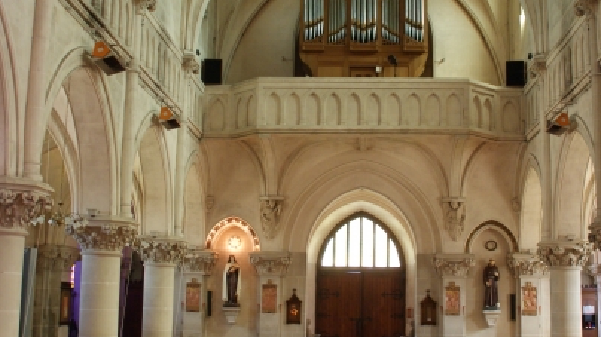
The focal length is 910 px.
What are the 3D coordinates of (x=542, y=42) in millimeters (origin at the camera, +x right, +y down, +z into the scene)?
(6301, -3293, 23380)

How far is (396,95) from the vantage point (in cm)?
2632

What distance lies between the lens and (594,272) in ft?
102

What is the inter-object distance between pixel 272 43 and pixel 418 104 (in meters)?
6.39

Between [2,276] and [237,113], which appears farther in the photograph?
[237,113]

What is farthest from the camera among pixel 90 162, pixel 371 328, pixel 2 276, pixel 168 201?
pixel 371 328

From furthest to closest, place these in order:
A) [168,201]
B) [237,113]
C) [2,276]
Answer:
[237,113]
[168,201]
[2,276]

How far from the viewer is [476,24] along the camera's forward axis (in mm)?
29715

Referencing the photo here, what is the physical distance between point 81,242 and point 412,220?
41.8ft

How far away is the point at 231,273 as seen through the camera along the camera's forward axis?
1117 inches

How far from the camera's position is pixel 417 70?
2854cm

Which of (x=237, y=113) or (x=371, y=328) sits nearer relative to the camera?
(x=237, y=113)

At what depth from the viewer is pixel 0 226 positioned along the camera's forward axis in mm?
12767

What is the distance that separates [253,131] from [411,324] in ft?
32.8

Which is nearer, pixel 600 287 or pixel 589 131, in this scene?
pixel 589 131

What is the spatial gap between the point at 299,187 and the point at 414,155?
3.65m

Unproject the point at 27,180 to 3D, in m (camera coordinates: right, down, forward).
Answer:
(-3.81, 0.16, 12.95)

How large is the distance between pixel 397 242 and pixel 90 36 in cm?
1947

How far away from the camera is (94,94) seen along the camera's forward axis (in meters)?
17.0

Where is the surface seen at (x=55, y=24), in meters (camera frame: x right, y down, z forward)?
(-3.85, -2.27, 14.46)

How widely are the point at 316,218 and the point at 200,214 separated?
3.55 m

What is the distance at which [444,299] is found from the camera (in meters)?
27.5

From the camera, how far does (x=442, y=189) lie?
27.5m
